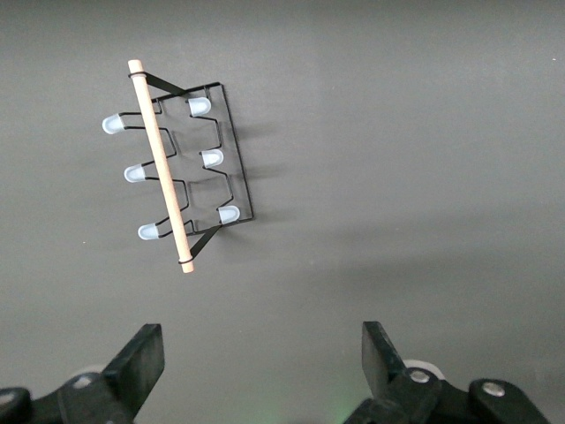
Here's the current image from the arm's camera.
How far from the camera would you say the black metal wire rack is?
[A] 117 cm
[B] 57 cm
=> B
